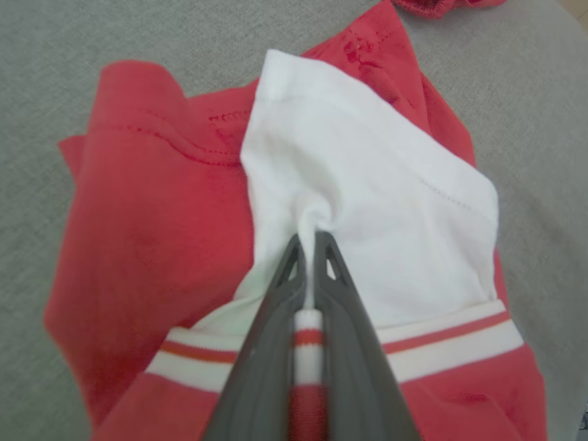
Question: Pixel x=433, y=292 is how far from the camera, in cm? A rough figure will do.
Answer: 12 cm from the camera.

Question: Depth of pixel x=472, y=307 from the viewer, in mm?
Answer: Roughly 118 mm.

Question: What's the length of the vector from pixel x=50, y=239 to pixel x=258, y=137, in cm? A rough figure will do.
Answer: Straight line: 8 cm.

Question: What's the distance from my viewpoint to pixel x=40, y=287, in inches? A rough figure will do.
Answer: Its depth is about 4 in.

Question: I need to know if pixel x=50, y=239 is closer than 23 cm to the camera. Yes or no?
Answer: yes

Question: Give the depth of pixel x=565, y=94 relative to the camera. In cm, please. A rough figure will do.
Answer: About 24 cm.

